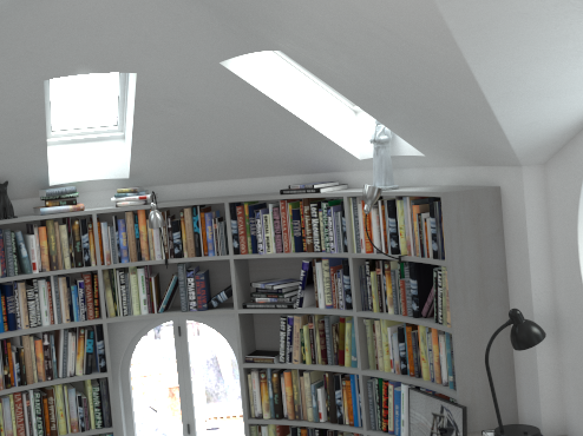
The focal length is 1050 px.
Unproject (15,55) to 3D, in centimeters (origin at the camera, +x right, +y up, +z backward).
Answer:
(-158, 94, -588)

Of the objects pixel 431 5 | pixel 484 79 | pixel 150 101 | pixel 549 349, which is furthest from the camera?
pixel 150 101

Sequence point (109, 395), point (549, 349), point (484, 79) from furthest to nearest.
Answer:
1. point (109, 395)
2. point (549, 349)
3. point (484, 79)

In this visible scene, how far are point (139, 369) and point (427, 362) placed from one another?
25.6 meters

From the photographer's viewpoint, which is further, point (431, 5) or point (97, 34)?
point (97, 34)

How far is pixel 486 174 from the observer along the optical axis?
20.2 feet

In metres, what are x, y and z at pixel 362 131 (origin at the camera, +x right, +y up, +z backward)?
(0.46, 0.56, -6.87)

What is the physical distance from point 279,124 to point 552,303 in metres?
2.03

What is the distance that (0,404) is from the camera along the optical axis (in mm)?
6974

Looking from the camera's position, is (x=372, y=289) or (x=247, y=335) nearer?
(x=372, y=289)

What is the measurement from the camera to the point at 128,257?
729 centimetres

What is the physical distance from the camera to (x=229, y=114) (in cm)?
674

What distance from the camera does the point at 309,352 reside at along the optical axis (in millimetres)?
7113

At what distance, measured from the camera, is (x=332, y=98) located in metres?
6.76

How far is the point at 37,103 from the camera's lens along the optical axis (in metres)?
6.39

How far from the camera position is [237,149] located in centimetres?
713

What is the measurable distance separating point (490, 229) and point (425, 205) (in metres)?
0.45

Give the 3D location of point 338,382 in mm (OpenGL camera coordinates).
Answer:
(300, -1083, -7000)

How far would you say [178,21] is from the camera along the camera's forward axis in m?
5.87

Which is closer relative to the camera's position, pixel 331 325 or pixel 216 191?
pixel 331 325

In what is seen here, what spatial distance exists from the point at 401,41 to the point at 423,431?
8.98ft

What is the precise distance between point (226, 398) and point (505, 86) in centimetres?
2849

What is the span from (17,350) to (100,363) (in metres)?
0.60
